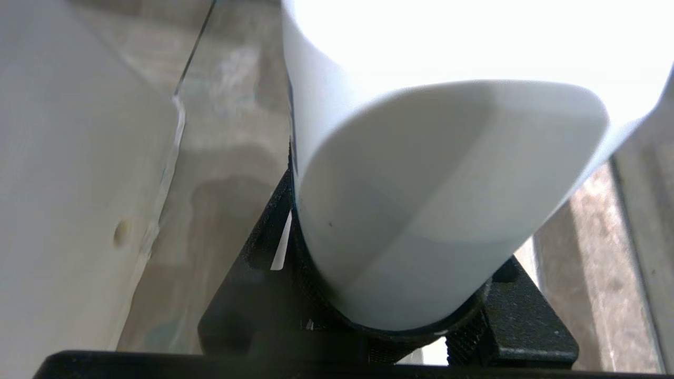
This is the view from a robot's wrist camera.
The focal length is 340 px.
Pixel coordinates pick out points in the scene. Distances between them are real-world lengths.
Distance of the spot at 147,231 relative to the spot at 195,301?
About 2.4 inches.
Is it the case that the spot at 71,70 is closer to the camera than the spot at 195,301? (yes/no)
Yes.
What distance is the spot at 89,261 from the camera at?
About 7.3 inches.
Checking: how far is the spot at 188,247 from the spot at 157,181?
About 2.2 inches.
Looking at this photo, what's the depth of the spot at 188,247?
About 9.7 inches.
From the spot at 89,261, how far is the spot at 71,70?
About 4.0 inches.
